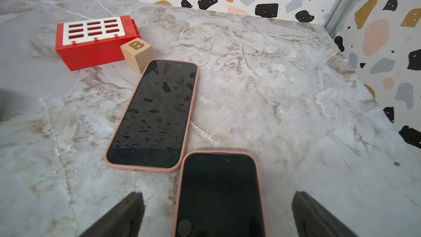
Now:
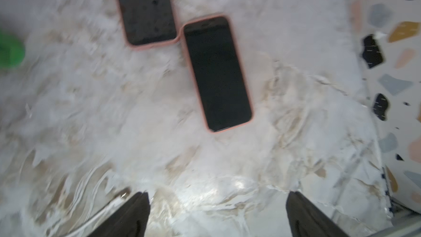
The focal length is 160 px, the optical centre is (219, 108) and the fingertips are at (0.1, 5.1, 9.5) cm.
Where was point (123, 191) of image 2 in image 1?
out of view
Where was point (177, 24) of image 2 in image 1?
[184, 148]
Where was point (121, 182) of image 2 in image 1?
out of view
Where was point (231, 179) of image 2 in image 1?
out of view
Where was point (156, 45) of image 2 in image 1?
[143, 169]
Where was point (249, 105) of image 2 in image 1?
out of view
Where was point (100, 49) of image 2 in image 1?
[73, 152]
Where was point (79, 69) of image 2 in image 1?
[21, 173]
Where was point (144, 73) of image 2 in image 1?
[102, 208]
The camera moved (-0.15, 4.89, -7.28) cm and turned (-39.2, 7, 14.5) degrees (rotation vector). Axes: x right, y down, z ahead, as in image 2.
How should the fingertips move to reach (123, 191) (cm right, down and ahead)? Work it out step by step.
In image 1: out of view, so can't triangulate
Estimated depth ≈ 21.7 cm
Right of the camera ≈ -13.1 cm
Down from the camera ≈ 10.5 cm
Offset = (right, down, depth) - fingertips = (-13.1, 10.5, 21.7) - (0.1, 5.1, 9.5) = (-13.2, 5.4, 12.2) cm
Between the fingers? no
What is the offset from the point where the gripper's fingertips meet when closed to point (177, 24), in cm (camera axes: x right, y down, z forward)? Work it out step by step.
In image 1: (184, 148)
Lens distortion: small, but non-square pixels can throw off triangulation
Estimated depth ≈ 21.9 cm
Right of the camera ≈ -5.7 cm
Down from the camera ≈ -10.8 cm
Offset = (right, down, depth) - fingertips = (-5.7, -10.8, 21.9) - (0.1, 5.1, 9.5) = (-5.8, -15.9, 12.4) cm
Between the fingers? no
